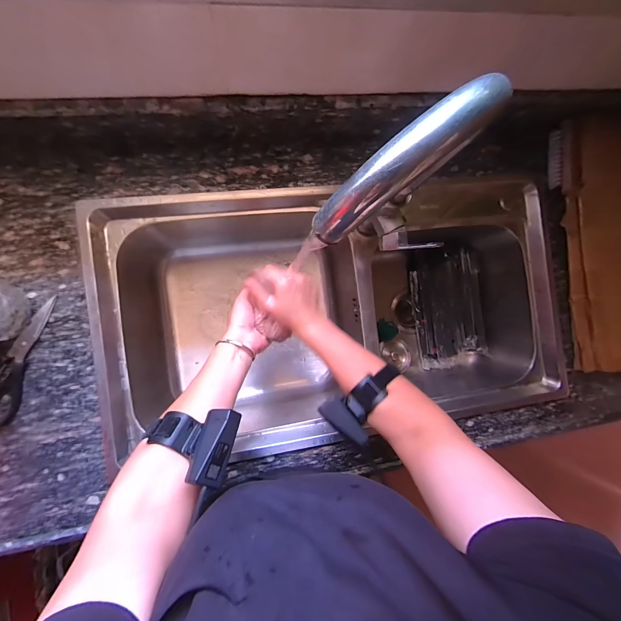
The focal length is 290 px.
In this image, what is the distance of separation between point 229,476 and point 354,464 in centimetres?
20.8

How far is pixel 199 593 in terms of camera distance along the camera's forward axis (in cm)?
17.4

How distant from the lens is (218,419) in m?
0.301

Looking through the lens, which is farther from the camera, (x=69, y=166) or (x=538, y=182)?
(x=538, y=182)

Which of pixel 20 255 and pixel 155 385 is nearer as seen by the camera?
pixel 20 255

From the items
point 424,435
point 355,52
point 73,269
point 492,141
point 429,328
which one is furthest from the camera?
point 429,328

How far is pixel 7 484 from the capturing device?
0.427 m

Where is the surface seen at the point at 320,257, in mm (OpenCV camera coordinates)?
(22, -120, 664)

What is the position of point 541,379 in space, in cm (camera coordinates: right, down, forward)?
(44.4, 13.3, 56.2)

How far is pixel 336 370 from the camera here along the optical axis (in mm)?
397

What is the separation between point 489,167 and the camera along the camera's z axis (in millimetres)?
554

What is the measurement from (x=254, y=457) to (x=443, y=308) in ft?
1.649

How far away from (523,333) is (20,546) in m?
0.925

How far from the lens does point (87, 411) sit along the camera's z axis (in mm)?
442

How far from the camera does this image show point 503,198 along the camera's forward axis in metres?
0.576

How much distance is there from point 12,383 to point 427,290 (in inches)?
30.19

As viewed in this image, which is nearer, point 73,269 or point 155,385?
point 73,269

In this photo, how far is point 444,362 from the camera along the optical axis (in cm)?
66.9

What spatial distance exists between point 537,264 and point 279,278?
0.501 m

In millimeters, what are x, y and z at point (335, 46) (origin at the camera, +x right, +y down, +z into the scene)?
(33, -348, 386)

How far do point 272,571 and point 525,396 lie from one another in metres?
0.554

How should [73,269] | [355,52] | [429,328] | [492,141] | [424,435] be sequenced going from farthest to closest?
[429,328], [492,141], [73,269], [355,52], [424,435]

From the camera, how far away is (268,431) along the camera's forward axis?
49.7 cm
